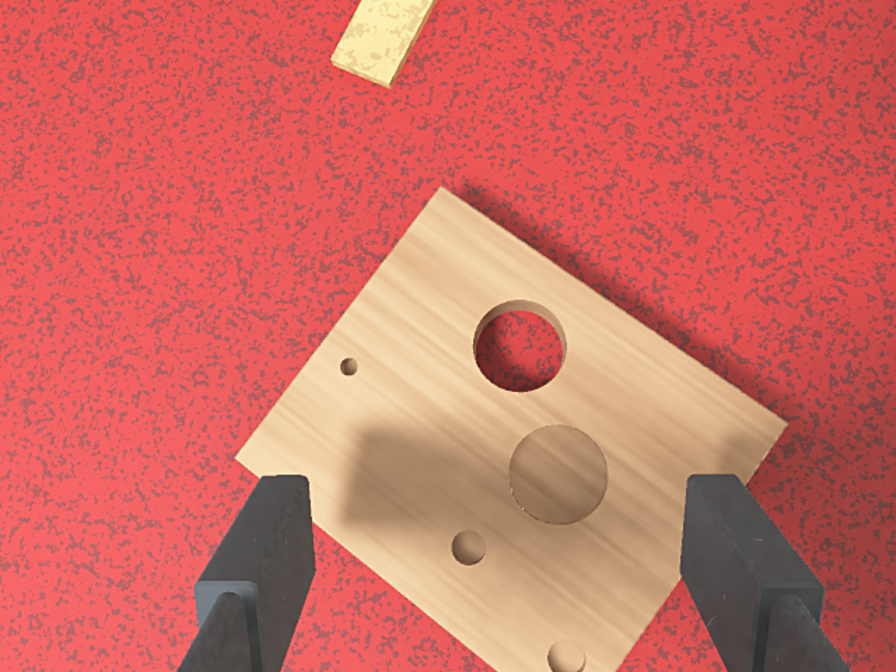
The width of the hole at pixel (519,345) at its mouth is 22 millimeters.
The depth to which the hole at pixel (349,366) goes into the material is 5 millimeters.
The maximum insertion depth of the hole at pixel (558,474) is 4 millimeters.
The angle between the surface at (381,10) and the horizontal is 0°.
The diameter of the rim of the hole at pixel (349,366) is 4 millimeters.
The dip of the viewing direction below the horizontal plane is 80°.
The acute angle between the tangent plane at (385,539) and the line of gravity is 90°.
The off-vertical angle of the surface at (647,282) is 90°.
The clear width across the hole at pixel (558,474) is 23 millimeters.
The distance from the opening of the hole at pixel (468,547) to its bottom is 4 millimeters.
